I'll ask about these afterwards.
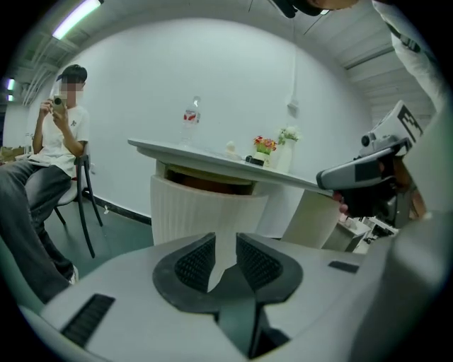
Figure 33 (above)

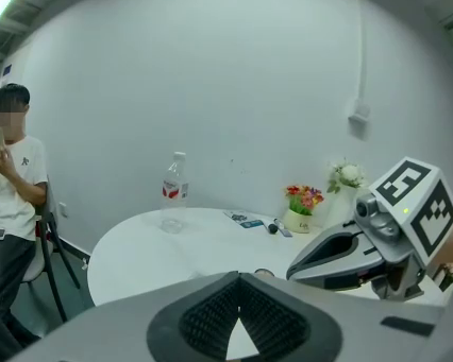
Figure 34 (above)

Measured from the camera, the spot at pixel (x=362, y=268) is 11 cm away.
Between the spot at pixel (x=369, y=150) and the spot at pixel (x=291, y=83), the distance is 50 cm.
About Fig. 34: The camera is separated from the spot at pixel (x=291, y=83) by 63 cm.
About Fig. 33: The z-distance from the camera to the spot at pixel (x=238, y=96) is 66 cm.
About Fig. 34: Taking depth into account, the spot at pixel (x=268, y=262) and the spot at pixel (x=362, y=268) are 31 cm apart.
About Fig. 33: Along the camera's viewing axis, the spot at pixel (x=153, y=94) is 59 cm out.
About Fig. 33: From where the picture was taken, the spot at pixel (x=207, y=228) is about 18 cm away.
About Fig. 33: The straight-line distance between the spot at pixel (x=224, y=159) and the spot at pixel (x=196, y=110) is 37 cm.
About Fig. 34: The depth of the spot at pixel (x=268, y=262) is 39 cm.
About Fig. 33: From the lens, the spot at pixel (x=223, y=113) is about 68 cm away.
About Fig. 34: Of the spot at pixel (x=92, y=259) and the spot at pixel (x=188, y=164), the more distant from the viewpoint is the spot at pixel (x=188, y=164).
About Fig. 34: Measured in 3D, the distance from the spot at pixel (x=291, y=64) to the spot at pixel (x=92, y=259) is 97 cm.
